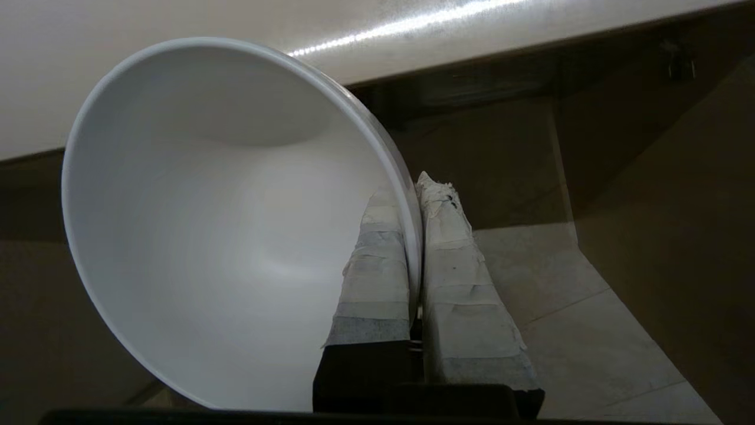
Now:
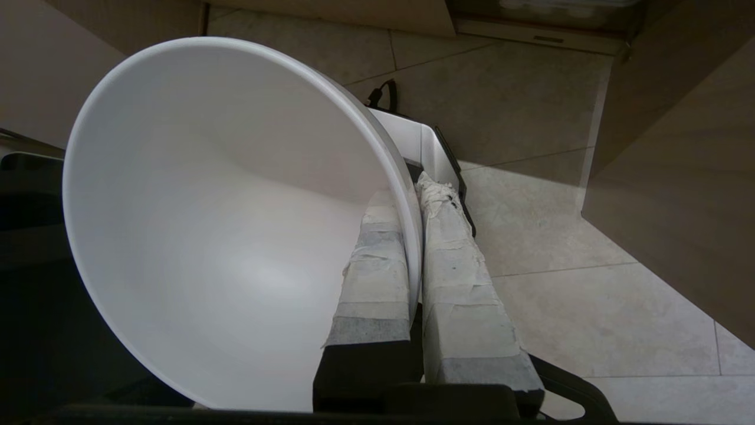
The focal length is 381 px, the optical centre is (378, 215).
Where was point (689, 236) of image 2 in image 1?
[665, 316]
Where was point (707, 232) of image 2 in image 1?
[676, 317]
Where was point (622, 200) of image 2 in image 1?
[605, 251]
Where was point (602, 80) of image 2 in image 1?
[550, 124]
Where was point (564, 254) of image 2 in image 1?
[578, 285]
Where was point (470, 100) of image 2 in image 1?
[440, 177]
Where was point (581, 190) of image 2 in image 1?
[571, 224]
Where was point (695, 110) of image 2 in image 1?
[628, 194]
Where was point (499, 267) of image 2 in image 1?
[524, 314]
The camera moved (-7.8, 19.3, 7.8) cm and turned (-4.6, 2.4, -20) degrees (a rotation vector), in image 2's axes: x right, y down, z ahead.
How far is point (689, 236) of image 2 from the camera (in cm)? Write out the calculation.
Match in image 1: (665, 316)
Lens distortion: small
Without the rotation = (665, 316) rotated by (4.6, -2.4, 20) degrees = (591, 366)
Disparity in y = 366 - 236 = 130 px
Pixels from centre = 366 - 215 = 151 px
Depth = (focal length · move down - pixels from centre · move ahead) / disparity = (381 · 19.3 - 151 · 7.8) / 130 = (7353.3 - 1177.8) / 130 = 6175.5 / 130 = 47.5 cm
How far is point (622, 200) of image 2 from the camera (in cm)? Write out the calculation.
Match in image 1: (605, 251)
Lens distortion: small
Without the rotation = (605, 251) rotated by (4.6, -2.4, 20) degrees = (562, 291)
Disparity in y = 291 - 200 = 91 px
Pixels from centre = 291 - 215 = 76 px
Depth = (focal length · move down - pixels from centre · move ahead) / disparity = (381 · 19.3 - 76 · 7.8) / 91 = (7353.3 - 592.8) / 91 = 6760.5 / 91 = 74.3 cm
